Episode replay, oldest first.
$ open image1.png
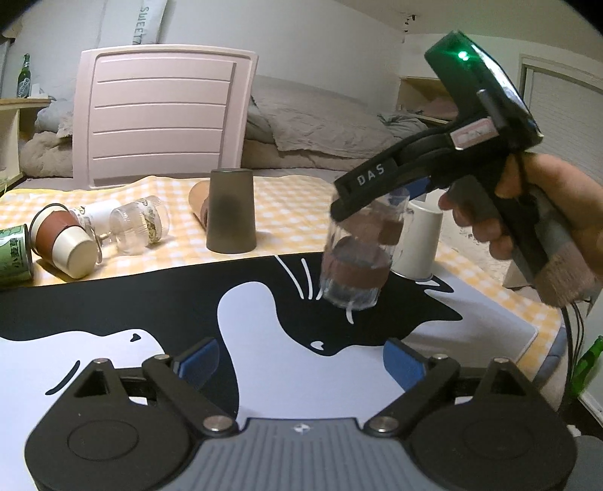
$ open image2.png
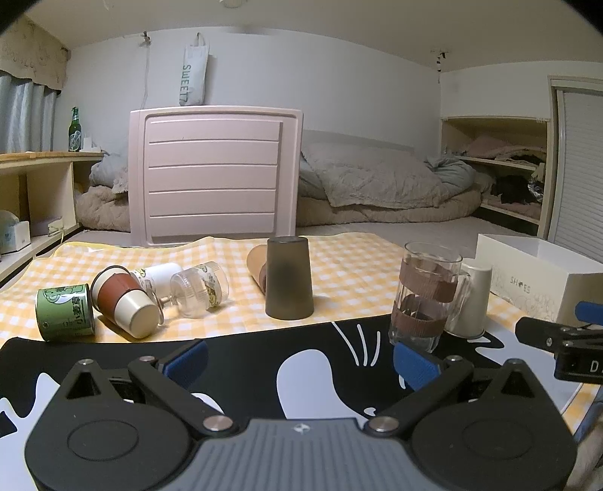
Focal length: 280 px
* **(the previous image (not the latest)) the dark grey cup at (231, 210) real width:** 68mm.
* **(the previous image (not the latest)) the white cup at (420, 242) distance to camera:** 376mm.
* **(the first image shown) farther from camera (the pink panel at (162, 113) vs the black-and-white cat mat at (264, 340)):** The pink panel.
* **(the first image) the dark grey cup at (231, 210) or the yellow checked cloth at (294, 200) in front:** The dark grey cup.
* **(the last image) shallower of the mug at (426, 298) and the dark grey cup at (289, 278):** The mug.
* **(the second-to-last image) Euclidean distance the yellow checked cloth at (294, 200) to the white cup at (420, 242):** 345mm.
